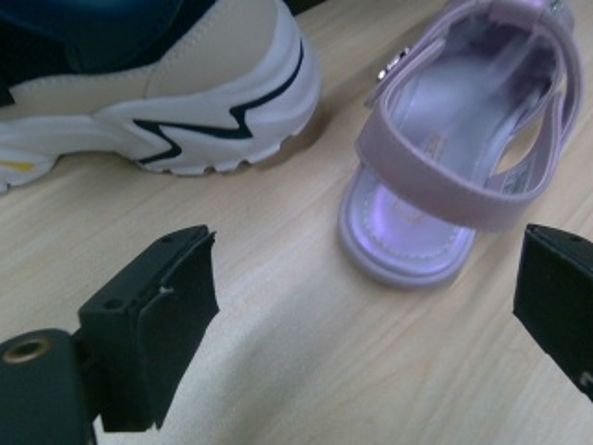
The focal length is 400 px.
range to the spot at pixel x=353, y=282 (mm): 157
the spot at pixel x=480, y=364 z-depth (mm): 144
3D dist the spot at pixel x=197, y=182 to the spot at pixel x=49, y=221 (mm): 57
